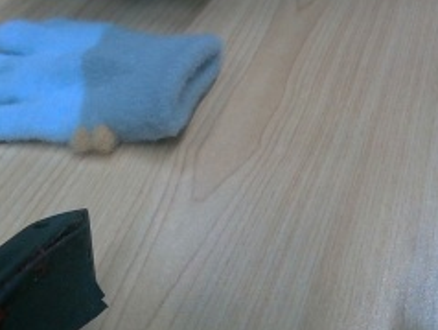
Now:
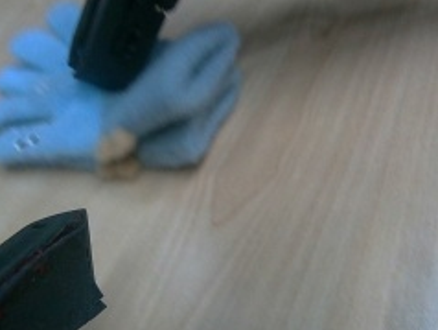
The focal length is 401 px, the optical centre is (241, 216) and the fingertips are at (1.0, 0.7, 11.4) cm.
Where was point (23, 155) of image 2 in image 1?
out of view
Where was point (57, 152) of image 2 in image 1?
[35, 132]
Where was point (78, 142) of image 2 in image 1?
[56, 125]
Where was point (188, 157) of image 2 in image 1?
[167, 130]
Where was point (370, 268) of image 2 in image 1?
[354, 243]
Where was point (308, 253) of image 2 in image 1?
[291, 229]
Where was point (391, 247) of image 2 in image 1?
[375, 223]
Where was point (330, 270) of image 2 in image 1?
[313, 245]
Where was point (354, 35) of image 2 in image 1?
[341, 4]
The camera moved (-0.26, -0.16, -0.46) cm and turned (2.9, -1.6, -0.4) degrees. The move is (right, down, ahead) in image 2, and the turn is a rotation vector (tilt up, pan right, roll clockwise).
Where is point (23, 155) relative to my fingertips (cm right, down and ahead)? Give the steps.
In image 1: out of view, so can't triangulate
Estimated depth ~ 17.8 cm
Right of the camera = (x - centre x) * depth / focal length = (23 - 241) * 17.8 / 401 = -9.7 cm
Down from the camera = (y - centre y) * depth / focal length = (155 - 216) * 17.8 / 401 = -2.7 cm
Offset = (right, down, depth) - fingertips = (-9.7, -2.7, 17.8) - (1.0, 0.7, 11.4) = (-10.7, -3.4, 6.4) cm
Between the fingers? no
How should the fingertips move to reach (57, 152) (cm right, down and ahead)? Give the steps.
In image 1: (35, 132)
Lens distortion: too large to triangulate
Estimated depth ~ 17.3 cm
Right of the camera = (x - centre x) * depth / focal length = (57 - 241) * 17.3 / 401 = -7.9 cm
Down from the camera = (y - centre y) * depth / focal length = (152 - 216) * 17.3 / 401 = -2.8 cm
Offset = (right, down, depth) - fingertips = (-7.9, -2.8, 17.3) - (1.0, 0.7, 11.4) = (-8.9, -3.5, 5.9) cm
Between the fingers? no
